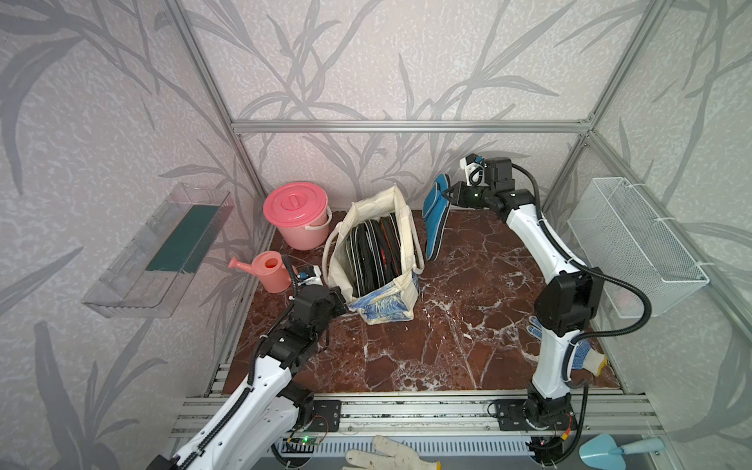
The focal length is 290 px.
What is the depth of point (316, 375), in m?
0.818
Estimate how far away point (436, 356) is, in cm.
85.1
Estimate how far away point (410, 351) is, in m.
0.861
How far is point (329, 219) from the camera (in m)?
1.054
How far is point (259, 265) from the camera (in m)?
0.918
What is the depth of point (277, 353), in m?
0.540
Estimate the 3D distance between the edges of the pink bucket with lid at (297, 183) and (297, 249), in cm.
24.6
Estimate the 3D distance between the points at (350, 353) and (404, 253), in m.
0.343
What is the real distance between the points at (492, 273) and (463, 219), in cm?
27.6
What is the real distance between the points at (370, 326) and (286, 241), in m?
0.452
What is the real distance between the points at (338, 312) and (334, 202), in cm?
63.1
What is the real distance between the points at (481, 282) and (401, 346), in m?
0.359
